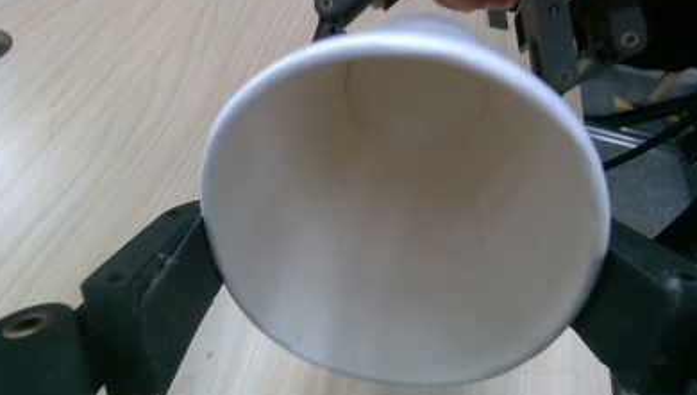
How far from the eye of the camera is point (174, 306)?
2.81 inches

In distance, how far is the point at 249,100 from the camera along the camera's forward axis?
68 millimetres

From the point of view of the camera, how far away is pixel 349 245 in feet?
0.369

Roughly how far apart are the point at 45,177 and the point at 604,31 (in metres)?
0.327

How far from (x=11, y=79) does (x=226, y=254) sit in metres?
0.339

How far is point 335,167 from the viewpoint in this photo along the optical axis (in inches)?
5.08

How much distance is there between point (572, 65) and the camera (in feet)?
0.451

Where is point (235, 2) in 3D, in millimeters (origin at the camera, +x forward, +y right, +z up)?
(388, -116, 198)

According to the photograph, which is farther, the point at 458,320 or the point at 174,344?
the point at 458,320

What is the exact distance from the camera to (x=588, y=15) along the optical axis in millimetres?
144

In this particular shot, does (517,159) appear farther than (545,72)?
No

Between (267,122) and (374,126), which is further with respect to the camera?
(374,126)

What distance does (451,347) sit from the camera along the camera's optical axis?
0.092 m

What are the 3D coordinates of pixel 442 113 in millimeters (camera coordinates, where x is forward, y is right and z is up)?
(150, 36, 32)

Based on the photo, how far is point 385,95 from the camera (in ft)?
0.485

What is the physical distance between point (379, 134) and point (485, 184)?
54mm

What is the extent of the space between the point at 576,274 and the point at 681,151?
160.0 centimetres

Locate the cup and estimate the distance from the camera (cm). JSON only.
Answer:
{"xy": [408, 201], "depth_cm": 13.0}
